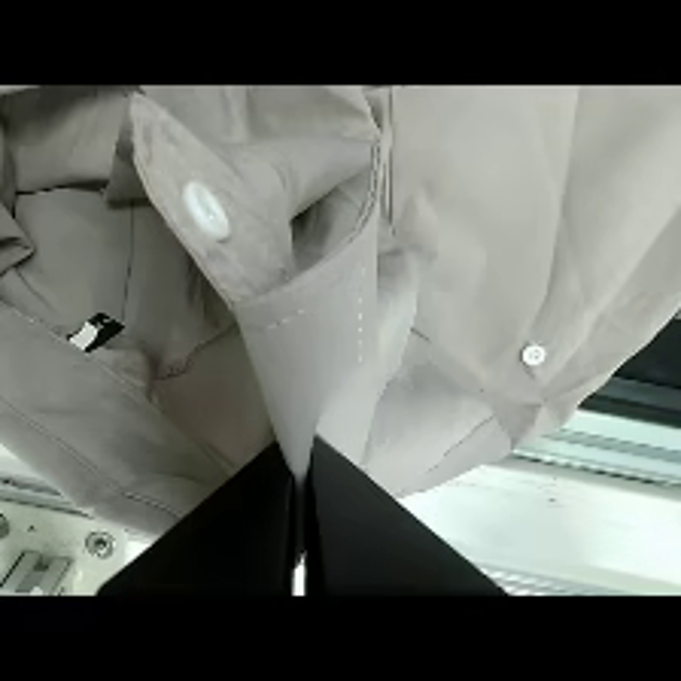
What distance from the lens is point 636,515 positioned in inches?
17.01

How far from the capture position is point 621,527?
0.44 m

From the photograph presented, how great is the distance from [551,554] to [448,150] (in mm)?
272

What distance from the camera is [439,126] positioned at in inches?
12.21

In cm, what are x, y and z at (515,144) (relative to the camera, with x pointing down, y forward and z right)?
(-10.5, 31.4, 9.9)

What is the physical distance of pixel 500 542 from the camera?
44.8 cm

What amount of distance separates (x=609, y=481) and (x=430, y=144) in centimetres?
24.2

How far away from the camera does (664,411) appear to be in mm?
406

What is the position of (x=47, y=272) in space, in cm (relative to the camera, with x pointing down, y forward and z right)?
(-5.3, 35.1, -12.5)

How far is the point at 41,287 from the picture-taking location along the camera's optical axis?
0.35m

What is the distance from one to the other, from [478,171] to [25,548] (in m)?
0.37

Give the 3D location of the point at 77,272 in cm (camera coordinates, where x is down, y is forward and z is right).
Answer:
(-5.3, 35.1, -11.0)

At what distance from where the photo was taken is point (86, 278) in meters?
0.35

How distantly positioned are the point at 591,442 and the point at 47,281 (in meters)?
0.32

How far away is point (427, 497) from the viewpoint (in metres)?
0.44

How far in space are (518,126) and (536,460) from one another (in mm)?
205

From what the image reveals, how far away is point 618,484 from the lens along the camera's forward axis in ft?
1.40

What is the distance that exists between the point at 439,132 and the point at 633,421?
21.5cm
